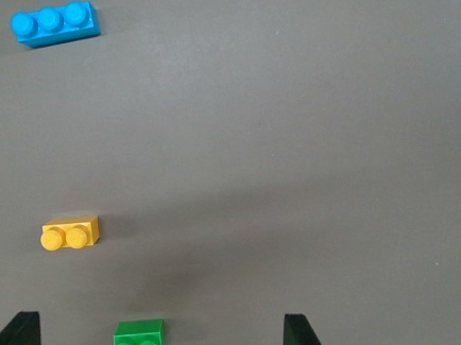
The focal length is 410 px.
Q: For the next grasp on the block at pixel (70, 234), shift left or shift right?
A: left
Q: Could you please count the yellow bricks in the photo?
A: Just one
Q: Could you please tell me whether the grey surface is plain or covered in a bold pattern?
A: The grey surface is mostly plain, with only soft shadows and a few tiny specks.
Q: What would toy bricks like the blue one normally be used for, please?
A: Building toy models
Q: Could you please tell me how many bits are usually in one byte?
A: Eight bits
